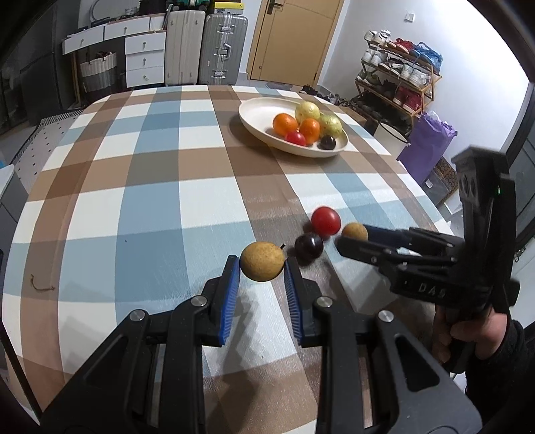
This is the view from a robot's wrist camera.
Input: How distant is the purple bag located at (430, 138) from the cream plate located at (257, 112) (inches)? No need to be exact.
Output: 50 inches
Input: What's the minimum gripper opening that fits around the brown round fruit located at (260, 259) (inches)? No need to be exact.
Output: 1 inch
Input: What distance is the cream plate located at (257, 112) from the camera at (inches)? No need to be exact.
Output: 14 inches
